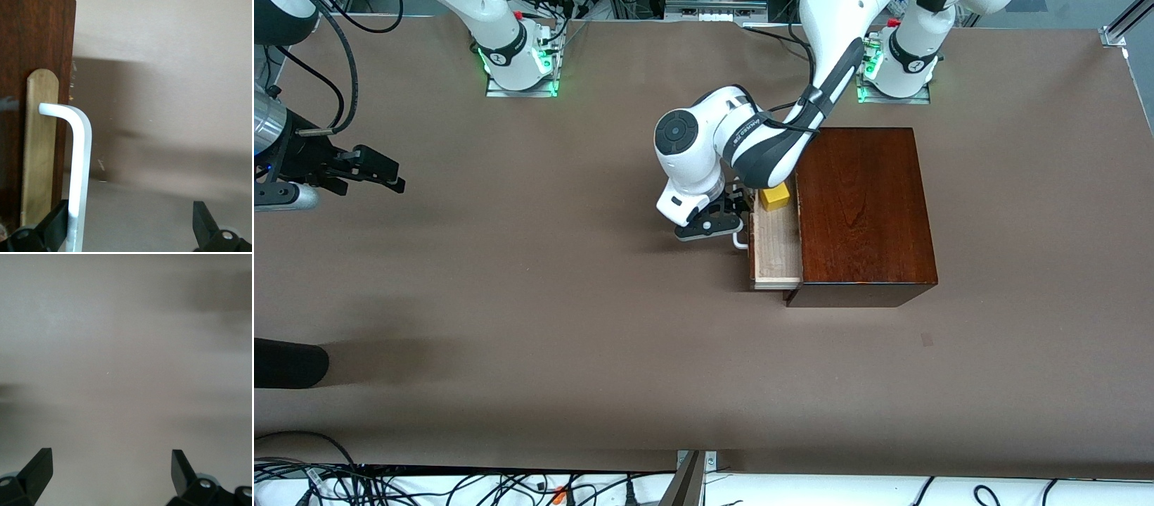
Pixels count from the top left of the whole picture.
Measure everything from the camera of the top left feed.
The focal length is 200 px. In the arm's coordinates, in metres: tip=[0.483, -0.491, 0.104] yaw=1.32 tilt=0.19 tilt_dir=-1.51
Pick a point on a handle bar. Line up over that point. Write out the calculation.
Handle bar: at (79, 168)
Where the gripper would land: (153, 162)
Error right in the picture ≈ -0.025 m
Error up in the picture ≈ 0.042 m, after correcting for the viewing angle (in raw pixels, the point is below the landing spot)
Picture right, in the arm's axes = (cos(yaw), sin(yaw)) = (cos(1.32), sin(1.32)) = (0.248, 0.969)
Picture up, in the arm's axes = (-sin(yaw), cos(yaw)) = (-0.969, 0.248)
Move = error right × picture right + error up × picture up = -0.025 × (0.248, 0.969) + 0.042 × (-0.969, 0.248) = (-0.047, -0.014) m
Target = tip + move = (0.483, -0.491) + (-0.047, -0.014) = (0.436, -0.505) m
Length of the move = √((-0.047)² + (-0.014)²) = 0.049 m
Lined up before moving (within 0.02 m)? 0.049 ≥ 0.02, so no
